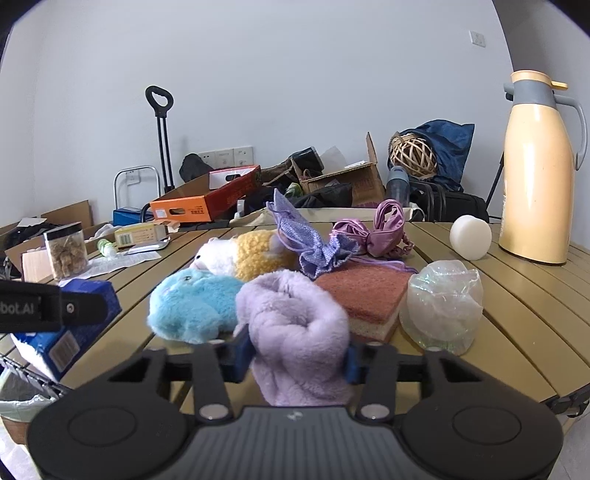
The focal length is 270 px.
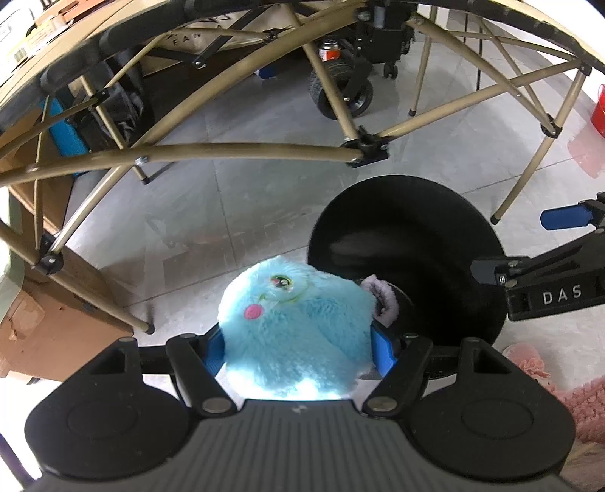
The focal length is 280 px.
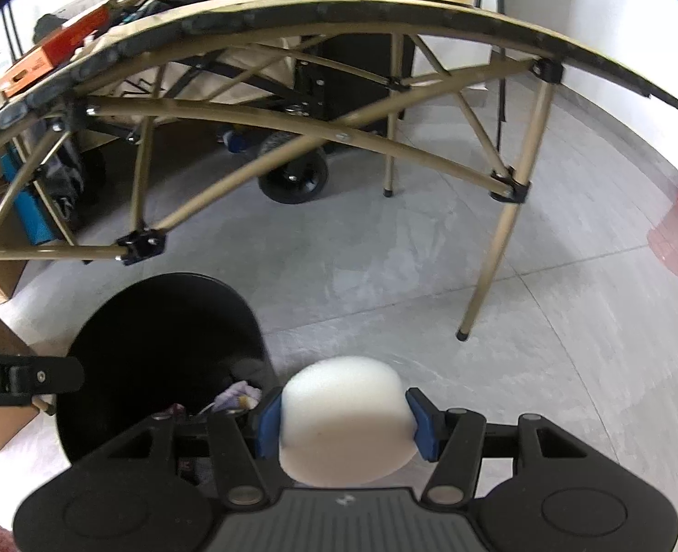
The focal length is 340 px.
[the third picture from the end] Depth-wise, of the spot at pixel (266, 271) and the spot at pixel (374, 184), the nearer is the spot at pixel (266, 271).
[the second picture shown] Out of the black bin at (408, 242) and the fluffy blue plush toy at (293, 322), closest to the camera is the fluffy blue plush toy.
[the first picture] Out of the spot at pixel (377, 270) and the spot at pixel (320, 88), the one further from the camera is the spot at pixel (320, 88).
